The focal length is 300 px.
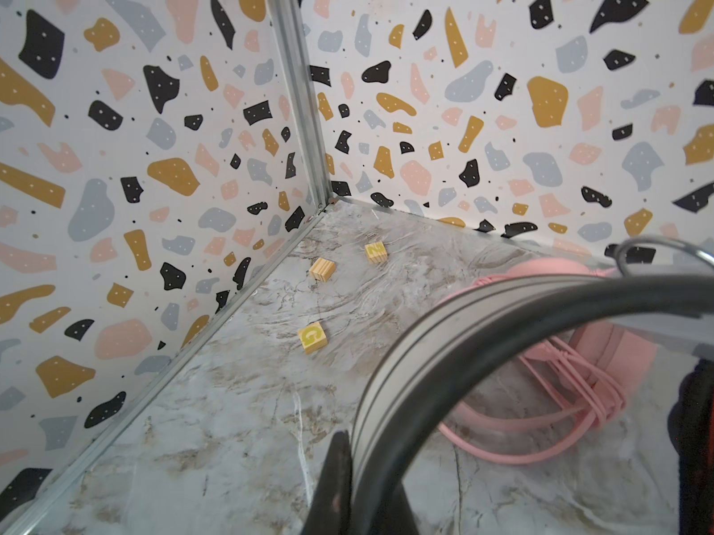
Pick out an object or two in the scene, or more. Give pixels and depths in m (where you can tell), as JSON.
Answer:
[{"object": "pink cord", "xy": [544, 417]}, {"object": "pink headphones", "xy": [609, 352], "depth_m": 0.247}]

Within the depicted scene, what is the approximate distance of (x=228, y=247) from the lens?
0.494 metres

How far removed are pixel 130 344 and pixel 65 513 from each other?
170 mm

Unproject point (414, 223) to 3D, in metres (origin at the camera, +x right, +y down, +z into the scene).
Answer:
(0.103, -0.071, 0.532)

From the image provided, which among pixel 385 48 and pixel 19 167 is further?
pixel 385 48

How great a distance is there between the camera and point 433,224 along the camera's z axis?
0.529 meters

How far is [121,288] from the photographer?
374 millimetres

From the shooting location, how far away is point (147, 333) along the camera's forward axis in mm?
414

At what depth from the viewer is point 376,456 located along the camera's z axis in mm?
60

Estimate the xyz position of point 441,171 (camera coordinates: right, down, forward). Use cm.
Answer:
(14.0, -14.6, 49.8)

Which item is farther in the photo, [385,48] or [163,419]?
[385,48]

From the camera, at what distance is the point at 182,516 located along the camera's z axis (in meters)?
0.275

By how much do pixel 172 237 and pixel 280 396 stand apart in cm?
24.9

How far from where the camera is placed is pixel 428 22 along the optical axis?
1.273 feet

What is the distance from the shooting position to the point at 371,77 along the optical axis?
0.464 m

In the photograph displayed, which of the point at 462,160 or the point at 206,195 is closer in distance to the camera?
the point at 206,195

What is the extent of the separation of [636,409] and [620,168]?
26.9 centimetres

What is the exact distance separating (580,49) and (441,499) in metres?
0.457
